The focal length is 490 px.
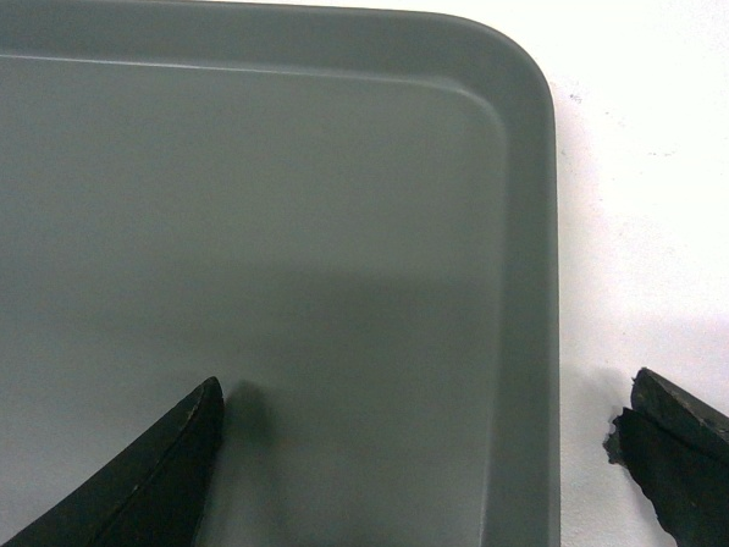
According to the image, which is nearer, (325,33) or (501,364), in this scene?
(501,364)

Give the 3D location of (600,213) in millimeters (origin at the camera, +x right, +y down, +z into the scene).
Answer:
(58, -15, 119)

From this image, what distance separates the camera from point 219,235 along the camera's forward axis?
121 millimetres

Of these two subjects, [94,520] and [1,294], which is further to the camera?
[1,294]

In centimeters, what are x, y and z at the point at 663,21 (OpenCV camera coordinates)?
(9.3, -7.9, 15.0)

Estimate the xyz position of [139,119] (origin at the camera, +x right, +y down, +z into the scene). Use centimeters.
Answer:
(-6.3, -4.4, 13.9)

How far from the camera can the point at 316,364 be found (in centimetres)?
10.5

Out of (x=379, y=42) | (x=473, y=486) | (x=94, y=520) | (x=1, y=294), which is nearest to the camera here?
(x=94, y=520)

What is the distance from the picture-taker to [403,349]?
10.5 centimetres

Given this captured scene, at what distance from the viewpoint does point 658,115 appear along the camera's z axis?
0.133m

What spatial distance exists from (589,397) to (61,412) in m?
0.110

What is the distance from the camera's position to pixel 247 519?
93 mm

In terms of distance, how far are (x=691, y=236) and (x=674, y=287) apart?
0.016 meters

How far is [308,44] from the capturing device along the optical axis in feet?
0.480

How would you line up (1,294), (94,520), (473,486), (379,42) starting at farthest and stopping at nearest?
1. (379,42)
2. (1,294)
3. (473,486)
4. (94,520)

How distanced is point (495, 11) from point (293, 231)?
0.095 meters

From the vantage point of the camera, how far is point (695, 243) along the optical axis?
115 mm

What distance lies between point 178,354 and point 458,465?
0.210 feet

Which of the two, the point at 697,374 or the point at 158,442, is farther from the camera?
the point at 697,374

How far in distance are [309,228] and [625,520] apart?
0.090 m

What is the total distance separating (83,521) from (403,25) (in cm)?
14.1

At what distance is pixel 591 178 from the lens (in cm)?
12.4

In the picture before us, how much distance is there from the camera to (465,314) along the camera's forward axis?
0.107m
